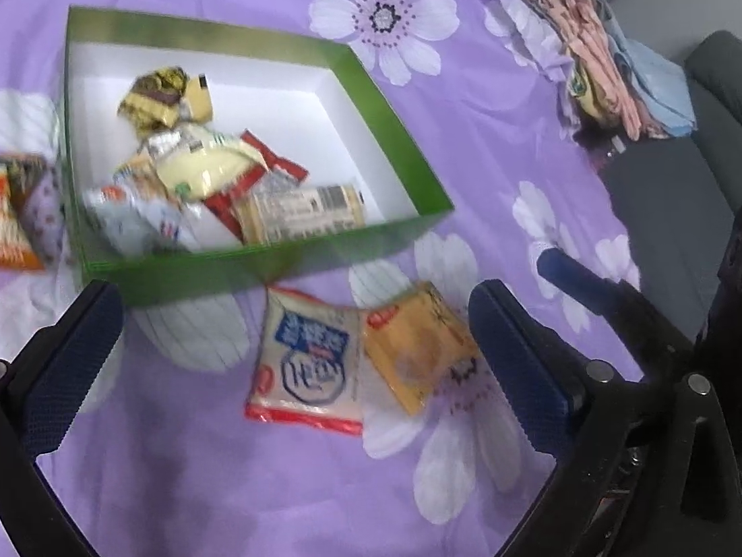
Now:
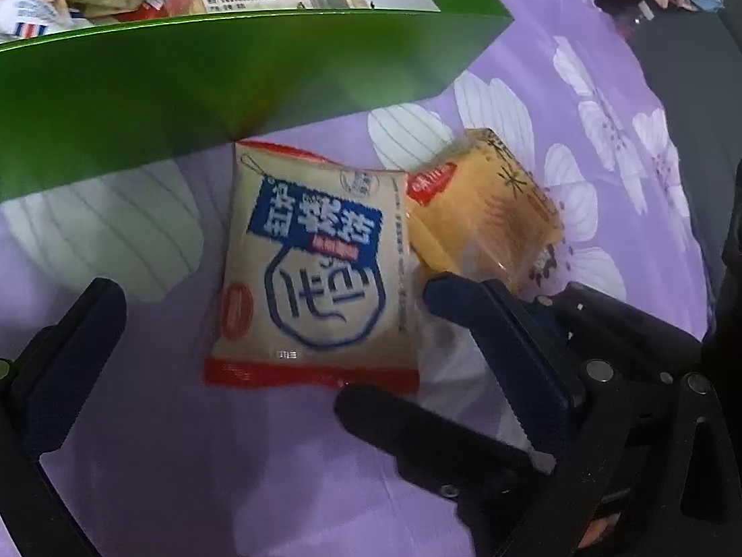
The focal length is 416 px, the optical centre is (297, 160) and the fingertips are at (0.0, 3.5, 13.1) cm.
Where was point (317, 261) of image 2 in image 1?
[310, 358]
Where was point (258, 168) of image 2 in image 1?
[280, 304]
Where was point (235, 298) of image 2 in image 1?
[265, 374]
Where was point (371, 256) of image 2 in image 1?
[339, 358]
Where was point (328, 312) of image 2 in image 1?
[314, 385]
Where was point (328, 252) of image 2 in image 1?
[316, 354]
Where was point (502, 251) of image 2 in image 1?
[423, 361]
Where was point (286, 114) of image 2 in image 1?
[300, 270]
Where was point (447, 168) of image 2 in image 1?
[393, 309]
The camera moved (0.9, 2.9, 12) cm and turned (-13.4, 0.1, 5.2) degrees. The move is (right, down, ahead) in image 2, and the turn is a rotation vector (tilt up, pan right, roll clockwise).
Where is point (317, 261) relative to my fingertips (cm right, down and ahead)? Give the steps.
Same point in image 1: (310, 358)
Lens distortion: too large to triangulate
Depth: about 13.8 cm
Right of the camera = (x - centre x) * depth / focal length = (317 - 297) * 13.8 / 416 = 0.7 cm
Down from the camera = (y - centre y) * depth / focal length = (261 - 160) * 13.8 / 416 = 3.4 cm
From the fingertips = (right, down, depth) - fingertips = (0.7, 3.4, 13.8) - (0.0, 3.5, 13.1) = (0.7, -0.1, 0.7) cm
Is that point where the fingertips would close? maybe
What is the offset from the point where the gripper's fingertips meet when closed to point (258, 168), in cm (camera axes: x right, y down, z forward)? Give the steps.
Same point in image 1: (280, 304)
Lens distortion: too large to triangulate
Depth: about 15.2 cm
Right of the camera = (x - centre x) * depth / focal length = (258 - 297) * 15.2 / 416 = -1.4 cm
Down from the camera = (y - centre y) * depth / focal length = (168 - 160) * 15.2 / 416 = 0.3 cm
From the fingertips = (right, down, depth) - fingertips = (-1.4, 0.3, 15.2) - (0.0, 3.5, 13.1) = (-1.4, -3.2, 2.1) cm
Is that point where the fingertips would close? no
